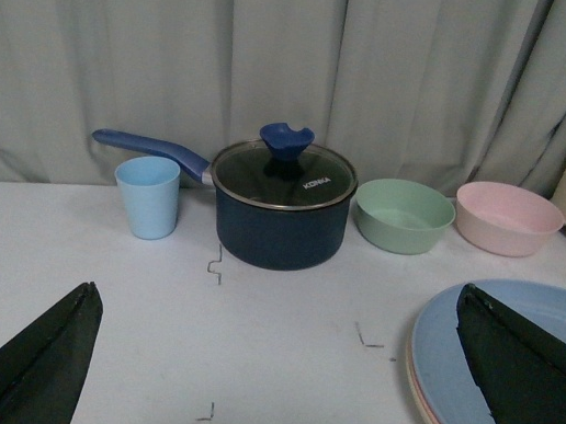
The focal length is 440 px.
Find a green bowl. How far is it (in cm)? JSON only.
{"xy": [402, 216], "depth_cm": 59.2}
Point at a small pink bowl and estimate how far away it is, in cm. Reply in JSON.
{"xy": [499, 209], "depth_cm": 59.6}
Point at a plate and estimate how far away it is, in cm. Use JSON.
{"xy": [539, 306], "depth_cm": 42.4}
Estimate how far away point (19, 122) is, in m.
0.584
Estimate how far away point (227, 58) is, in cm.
52.6
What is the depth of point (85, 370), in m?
0.094
